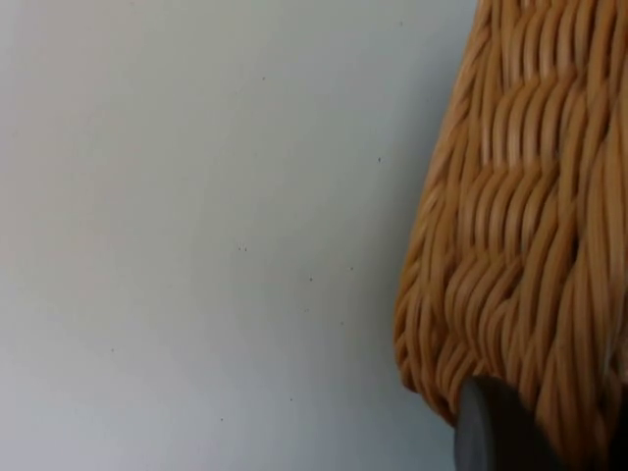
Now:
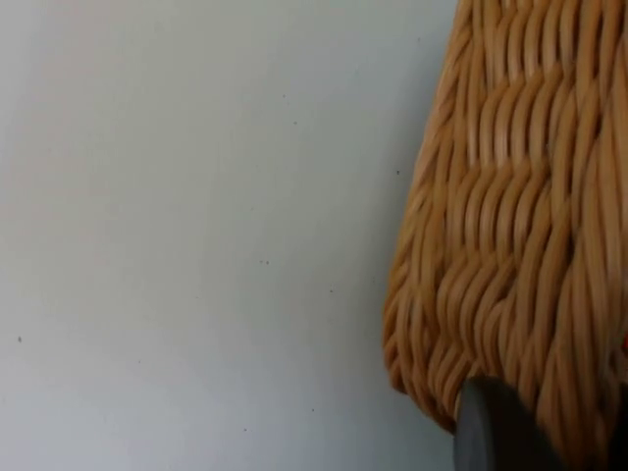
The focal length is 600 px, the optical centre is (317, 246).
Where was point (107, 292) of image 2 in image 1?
[77, 281]
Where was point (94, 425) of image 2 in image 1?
[64, 416]
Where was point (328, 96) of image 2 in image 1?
[307, 83]
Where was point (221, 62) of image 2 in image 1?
[197, 46]
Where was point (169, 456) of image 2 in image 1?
[142, 448]
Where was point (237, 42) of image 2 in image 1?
[214, 26]
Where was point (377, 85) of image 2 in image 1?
[357, 73]
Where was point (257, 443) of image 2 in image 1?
[233, 433]
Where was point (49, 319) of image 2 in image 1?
[16, 307]
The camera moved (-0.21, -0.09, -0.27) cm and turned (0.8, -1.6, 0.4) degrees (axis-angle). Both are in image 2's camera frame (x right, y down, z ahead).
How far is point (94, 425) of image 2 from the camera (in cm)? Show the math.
Same point in image 1: (64, 416)
Lens distortion: small
Corrected for the turn = (64, 416) rotated by (-0.8, 1.6, -0.4) degrees = (84, 425)
Parallax in x = 84 - 94 = -10 px
Pixels from centre = 84 - 317 = -233 px
Depth = (focal length * move right - pixels from centre * move ahead) / parallax = (600 * (-0.21) - (-233) * (-0.27)) / (-10) = (-126 - 62.91) / (-10) = -188.91 / (-10) = 18.9 cm
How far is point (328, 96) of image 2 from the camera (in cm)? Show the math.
Same point in image 1: (307, 83)
Lens distortion: small
Corrected for the turn = (307, 83) rotated by (-0.8, 1.6, -0.4) degrees = (323, 92)
Parallax in x = 323 - 328 = -5 px, too small to triangulate
Depth by eye: about 25.1 cm
